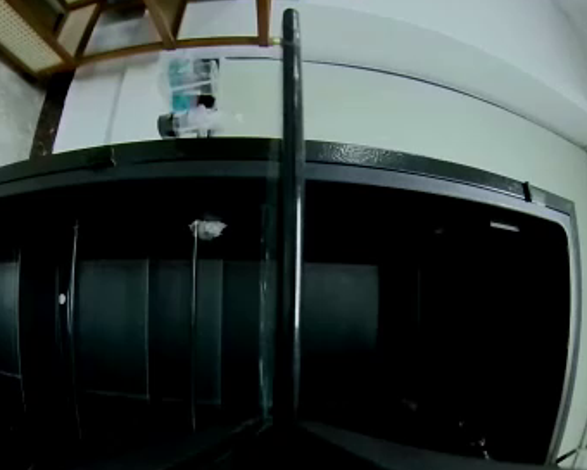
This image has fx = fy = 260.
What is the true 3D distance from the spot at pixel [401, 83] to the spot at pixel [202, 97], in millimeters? 754 mm.
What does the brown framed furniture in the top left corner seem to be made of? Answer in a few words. Wood, with a woven panel
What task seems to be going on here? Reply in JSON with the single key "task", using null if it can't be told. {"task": null}
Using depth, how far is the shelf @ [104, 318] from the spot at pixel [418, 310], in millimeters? 644 mm.
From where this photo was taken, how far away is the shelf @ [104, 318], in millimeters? 416 mm.
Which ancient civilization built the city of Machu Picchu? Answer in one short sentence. Machu Picchu was built by the Inca.
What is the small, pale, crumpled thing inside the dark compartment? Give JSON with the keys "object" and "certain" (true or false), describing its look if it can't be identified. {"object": "a crumpled, whitish, see-through thing, perhaps plastic wrap or a bag", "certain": false}
